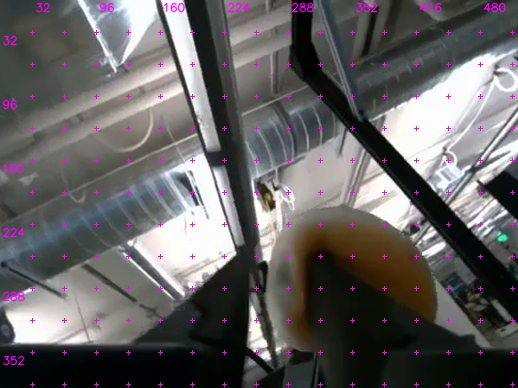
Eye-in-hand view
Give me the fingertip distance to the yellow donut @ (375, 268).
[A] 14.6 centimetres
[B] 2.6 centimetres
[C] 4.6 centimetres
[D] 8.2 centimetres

[B]

